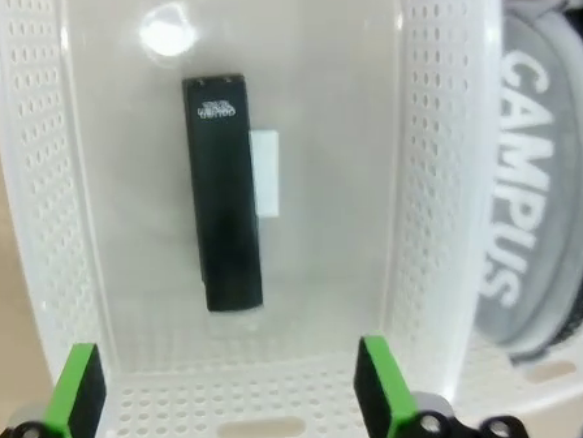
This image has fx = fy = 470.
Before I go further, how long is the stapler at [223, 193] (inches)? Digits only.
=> 4.4
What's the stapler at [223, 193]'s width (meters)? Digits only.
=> 0.029
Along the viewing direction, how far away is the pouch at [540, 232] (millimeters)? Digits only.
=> 222
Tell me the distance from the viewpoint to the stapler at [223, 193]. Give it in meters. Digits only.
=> 0.219
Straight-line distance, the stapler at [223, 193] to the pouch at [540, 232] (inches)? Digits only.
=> 7.0
